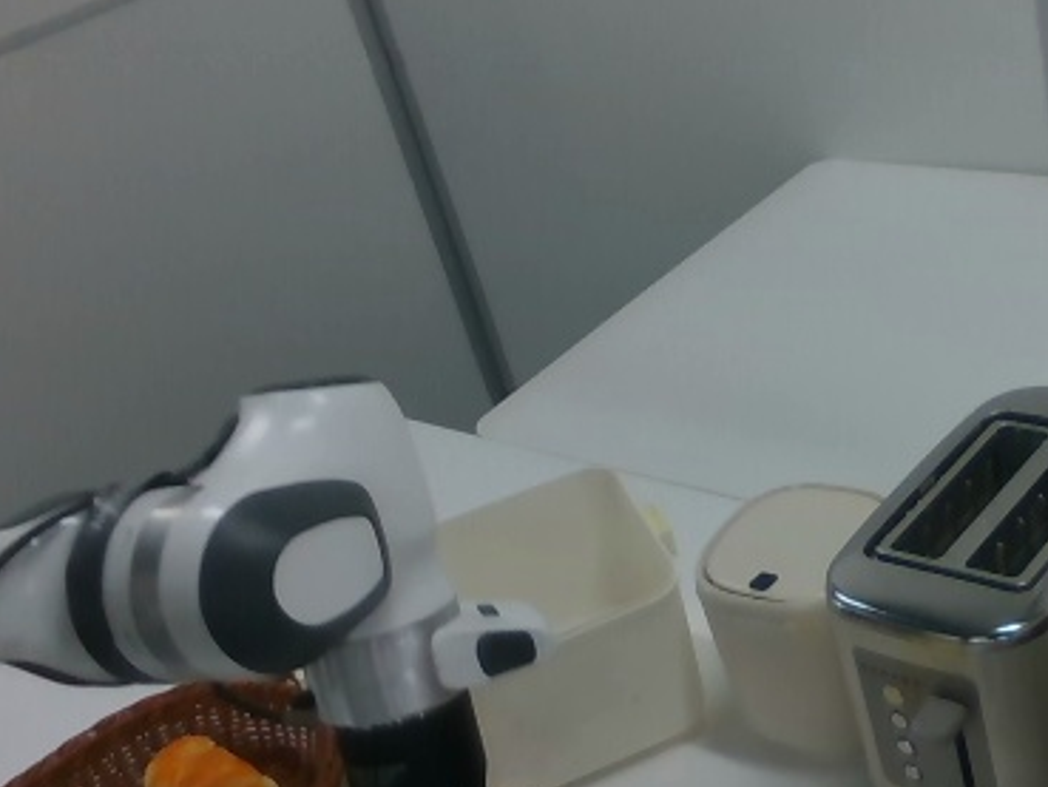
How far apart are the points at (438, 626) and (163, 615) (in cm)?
15.4
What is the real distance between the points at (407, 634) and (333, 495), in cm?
9.3
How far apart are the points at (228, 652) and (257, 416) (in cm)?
12.8
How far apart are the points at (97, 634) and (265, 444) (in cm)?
12.0
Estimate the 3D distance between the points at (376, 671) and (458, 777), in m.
0.079
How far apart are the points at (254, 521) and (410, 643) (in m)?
0.126
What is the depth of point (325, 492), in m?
0.842
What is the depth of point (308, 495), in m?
0.831
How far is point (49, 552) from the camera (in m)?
0.837
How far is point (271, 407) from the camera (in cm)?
86.0
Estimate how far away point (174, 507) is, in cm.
81.9
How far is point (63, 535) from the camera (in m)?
0.840
